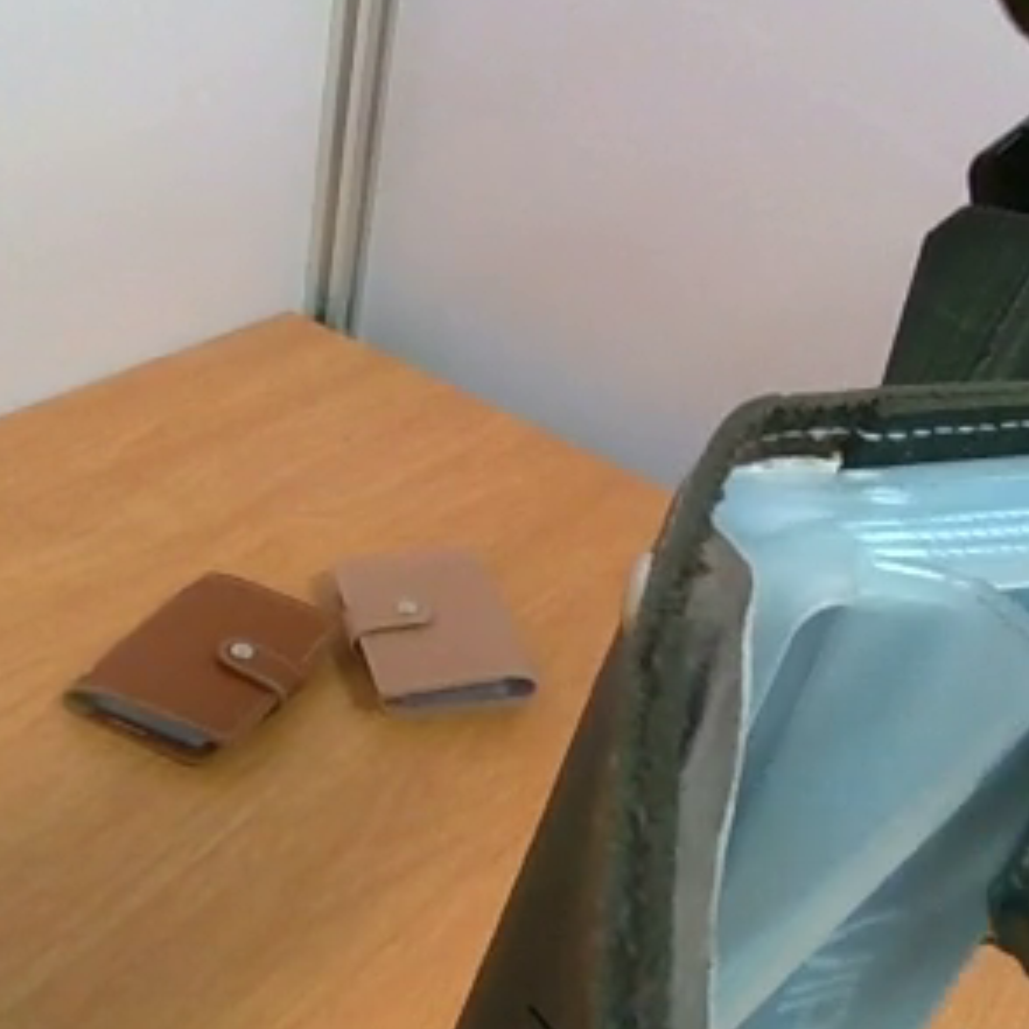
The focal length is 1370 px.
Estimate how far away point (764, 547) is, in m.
0.114
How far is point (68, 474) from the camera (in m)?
0.732
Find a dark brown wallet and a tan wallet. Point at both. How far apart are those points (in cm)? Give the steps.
Dark brown wallet: at (190, 680), depth ≈ 59.6 cm
Tan wallet: at (425, 617), depth ≈ 66.4 cm
Difference in the image plane ≈ 9.7 cm
Depth difference = 66.4 - 59.6 = 6.8 cm
Total distance = sqrt(difference in the image plane^2 + depth difference^2) = sqrt(9.7^2 + 6.8^2) = 11.8 cm
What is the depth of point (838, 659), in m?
0.115
